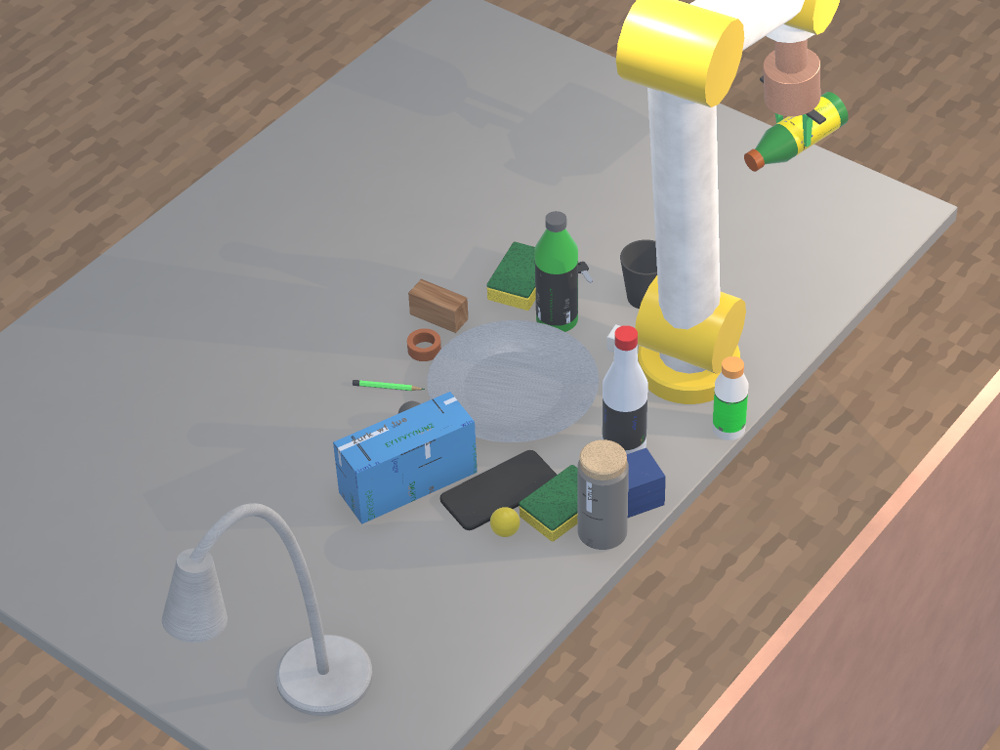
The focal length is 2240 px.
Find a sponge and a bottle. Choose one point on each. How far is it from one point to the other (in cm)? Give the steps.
Sponge: pixel (553, 505), depth ~ 297.3 cm
Bottle: pixel (792, 134), depth ~ 322.2 cm
Offset in the image plane ~ 62.6 cm
Depth offset = 322.2 - 297.3 = 24.9 cm
Total distance = sqrt(offset in the image plane**2 + depth offset**2) = sqrt(62.6**2 + 24.9**2) = 67.4 cm
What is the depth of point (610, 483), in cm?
285.7
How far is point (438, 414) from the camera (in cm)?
299.4
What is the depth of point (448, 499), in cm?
301.2
